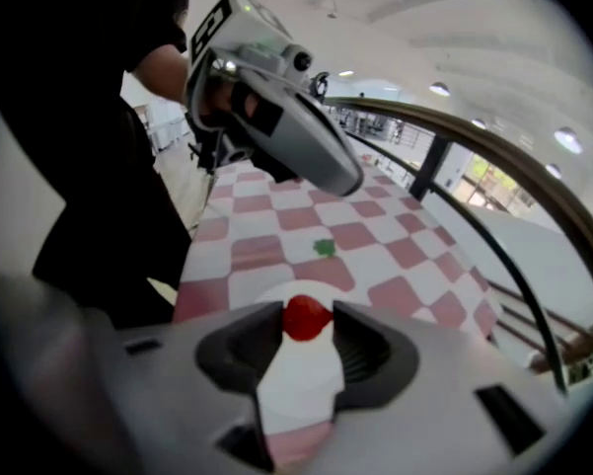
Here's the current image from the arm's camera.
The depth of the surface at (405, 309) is 18.1 cm.
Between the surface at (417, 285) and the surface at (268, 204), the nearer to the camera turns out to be the surface at (417, 285).
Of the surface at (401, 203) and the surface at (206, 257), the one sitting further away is the surface at (401, 203).
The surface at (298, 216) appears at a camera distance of 30.9 cm.
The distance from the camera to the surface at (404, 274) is 22.0 cm.
